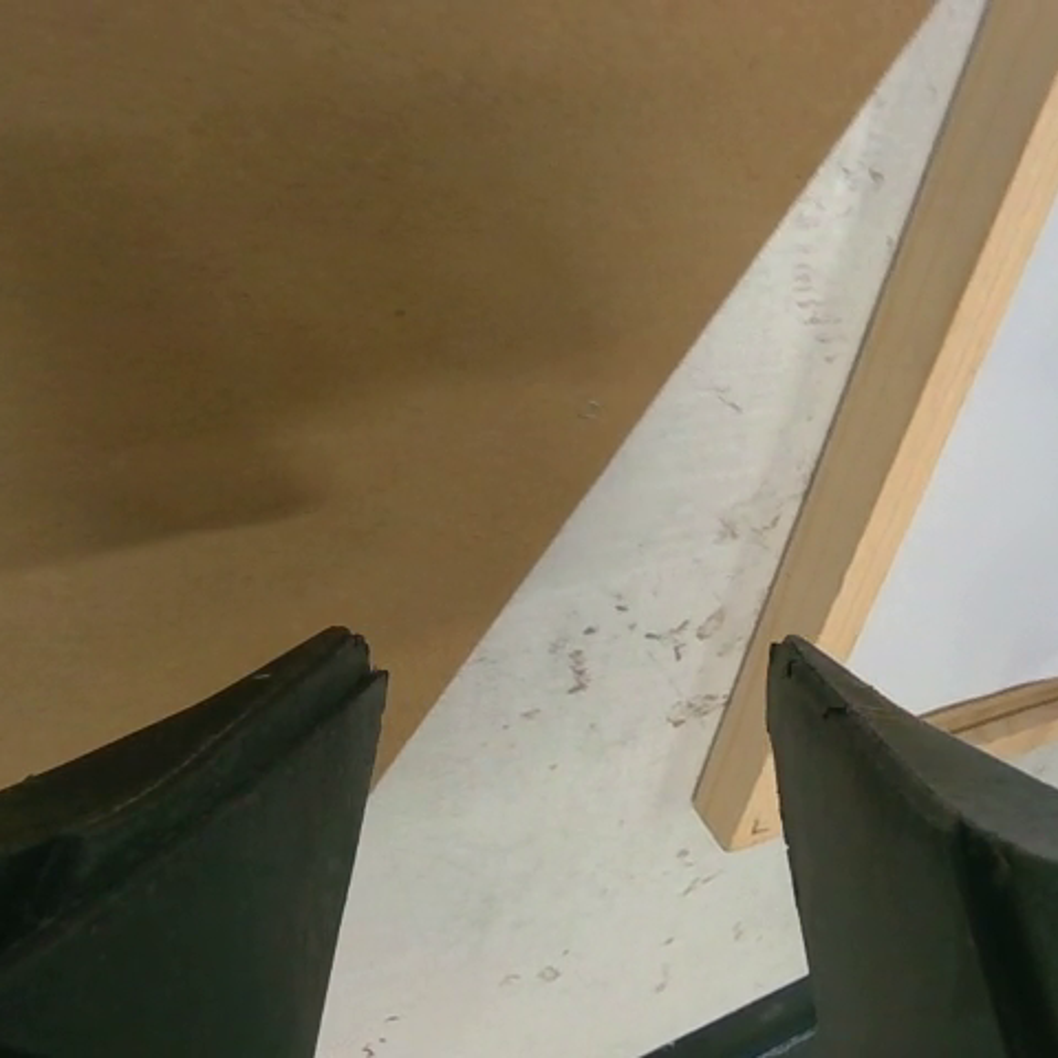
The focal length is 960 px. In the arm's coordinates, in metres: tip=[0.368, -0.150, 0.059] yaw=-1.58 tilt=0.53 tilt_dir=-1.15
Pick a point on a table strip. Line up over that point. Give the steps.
Table strip: at (640, 640)
Spot straight below the gripper: (456, 490)
Gap right in the picture ≈ 0.045 m
Gap up in the picture ≈ -0.065 m
Picture right, in the arm's axes = (cos(yaw), sin(yaw)) = (cos(-1.58), sin(-1.58)) = (-0.009, -1.000)
Picture up, in the arm's axes = (-sin(yaw), cos(yaw)) = (1.000, -0.009)
Move = gap right · picture right + gap up · picture up = 0.045 · (-0.009, -1.000) + (-0.065) · (1.000, -0.009) = (-0.065, -0.044) m
New position = tip + move = (0.368, -0.150) + (-0.065, -0.044) = (0.303, -0.194) m
Distance to move = √((-0.065)² + (-0.044)²) = 0.078 m
Lined up before moving (within 0.02 m)? 0.078 ≥ 0.02, so no
